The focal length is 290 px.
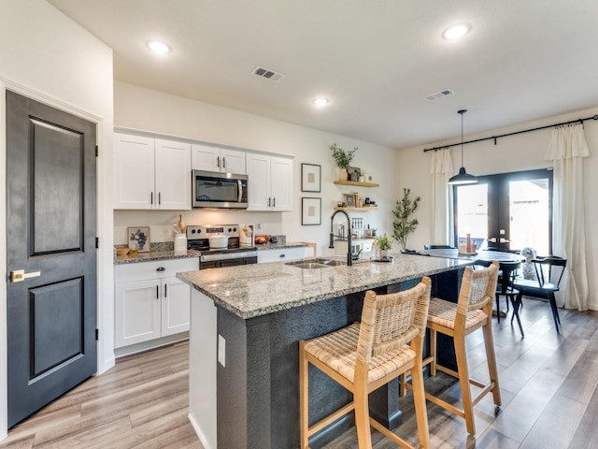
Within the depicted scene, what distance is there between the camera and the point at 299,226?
4.92 m

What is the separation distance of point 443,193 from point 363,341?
5289mm

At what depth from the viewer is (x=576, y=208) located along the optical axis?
4.21 meters

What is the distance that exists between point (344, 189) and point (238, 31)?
3.57 meters

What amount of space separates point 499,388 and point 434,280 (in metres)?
0.89

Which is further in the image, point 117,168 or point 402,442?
point 117,168

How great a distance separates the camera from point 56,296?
2195 millimetres

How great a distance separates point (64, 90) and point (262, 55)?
66.2 inches

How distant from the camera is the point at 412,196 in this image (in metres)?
6.35

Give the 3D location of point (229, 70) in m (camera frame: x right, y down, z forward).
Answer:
(-0.74, -1.63, 3.06)

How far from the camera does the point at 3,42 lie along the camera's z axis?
1.86 metres

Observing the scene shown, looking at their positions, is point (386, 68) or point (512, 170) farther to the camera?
point (512, 170)

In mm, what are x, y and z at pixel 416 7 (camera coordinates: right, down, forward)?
(881, -1624, 2162)

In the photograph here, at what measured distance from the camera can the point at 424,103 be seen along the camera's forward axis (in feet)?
13.0

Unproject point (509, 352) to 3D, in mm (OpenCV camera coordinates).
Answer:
(2121, 1284, 2898)

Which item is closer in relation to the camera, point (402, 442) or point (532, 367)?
point (402, 442)

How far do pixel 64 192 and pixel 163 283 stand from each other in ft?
4.01

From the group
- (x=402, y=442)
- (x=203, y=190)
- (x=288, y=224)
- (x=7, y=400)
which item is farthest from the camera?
(x=288, y=224)

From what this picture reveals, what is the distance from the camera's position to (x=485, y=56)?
2803mm

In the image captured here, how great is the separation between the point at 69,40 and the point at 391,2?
8.31 ft

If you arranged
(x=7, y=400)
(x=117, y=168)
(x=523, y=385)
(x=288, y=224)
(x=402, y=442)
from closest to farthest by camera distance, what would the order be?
(x=402, y=442) < (x=7, y=400) < (x=523, y=385) < (x=117, y=168) < (x=288, y=224)

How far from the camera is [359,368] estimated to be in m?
1.25

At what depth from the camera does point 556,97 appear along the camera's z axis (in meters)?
3.77
